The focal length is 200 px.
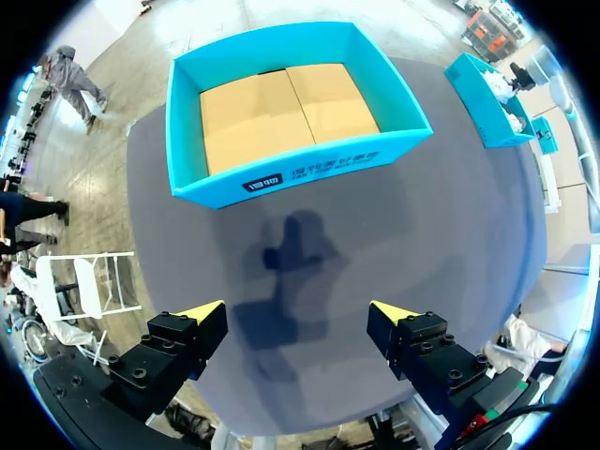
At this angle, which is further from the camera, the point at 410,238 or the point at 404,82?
the point at 410,238

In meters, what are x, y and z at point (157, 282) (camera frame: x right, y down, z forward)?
(-0.307, 0.116, 0.340)

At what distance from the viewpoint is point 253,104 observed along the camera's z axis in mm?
347

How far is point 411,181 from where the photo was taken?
359 mm

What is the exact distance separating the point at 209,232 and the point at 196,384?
0.404 metres

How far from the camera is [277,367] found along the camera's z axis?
1.133 feet

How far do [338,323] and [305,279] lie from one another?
0.376 ft

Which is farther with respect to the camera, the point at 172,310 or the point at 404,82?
the point at 172,310

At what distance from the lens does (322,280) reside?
0.350 meters

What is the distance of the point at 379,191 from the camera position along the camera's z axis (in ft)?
1.169

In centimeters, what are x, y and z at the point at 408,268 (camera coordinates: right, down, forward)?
(22.4, 8.0, 35.6)

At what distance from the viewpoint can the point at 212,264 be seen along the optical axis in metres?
0.345

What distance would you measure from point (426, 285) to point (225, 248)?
0.422 m

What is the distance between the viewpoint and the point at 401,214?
14.05 inches

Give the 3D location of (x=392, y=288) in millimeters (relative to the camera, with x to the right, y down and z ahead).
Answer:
(188, 118, 354)

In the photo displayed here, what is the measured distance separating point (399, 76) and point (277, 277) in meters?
0.413

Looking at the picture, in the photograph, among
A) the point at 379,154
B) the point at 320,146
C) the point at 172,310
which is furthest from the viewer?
the point at 172,310

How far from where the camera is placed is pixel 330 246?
352 mm

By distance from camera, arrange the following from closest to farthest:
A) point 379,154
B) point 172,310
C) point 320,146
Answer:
point 320,146 < point 379,154 < point 172,310

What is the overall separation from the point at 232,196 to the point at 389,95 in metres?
0.325

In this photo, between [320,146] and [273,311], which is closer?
[320,146]

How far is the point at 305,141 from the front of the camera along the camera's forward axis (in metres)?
0.351

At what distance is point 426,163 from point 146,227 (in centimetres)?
63.5
